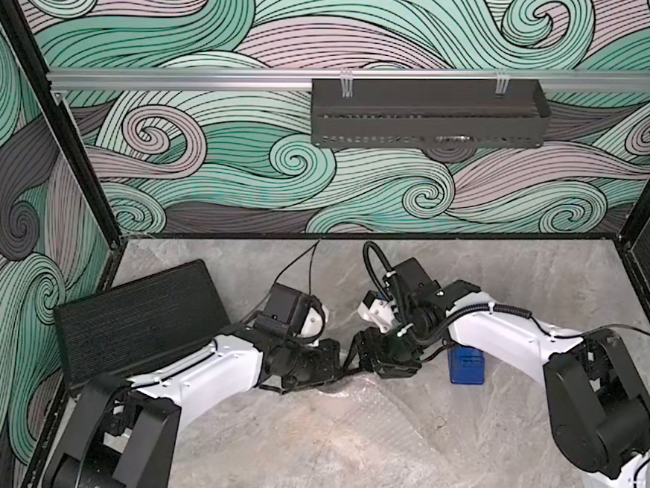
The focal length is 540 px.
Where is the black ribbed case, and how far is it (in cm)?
(103, 337), 99.6 cm
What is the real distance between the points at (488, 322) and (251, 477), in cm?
48.4
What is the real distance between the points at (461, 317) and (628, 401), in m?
0.21
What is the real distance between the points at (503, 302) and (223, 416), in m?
0.60
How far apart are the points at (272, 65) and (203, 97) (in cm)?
14.9
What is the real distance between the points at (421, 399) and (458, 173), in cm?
49.7
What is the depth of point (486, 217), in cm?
124.6
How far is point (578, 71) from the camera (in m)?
0.97
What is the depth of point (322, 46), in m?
0.96
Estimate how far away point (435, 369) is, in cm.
102.3
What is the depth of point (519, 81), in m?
0.95
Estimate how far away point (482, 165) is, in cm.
114.5
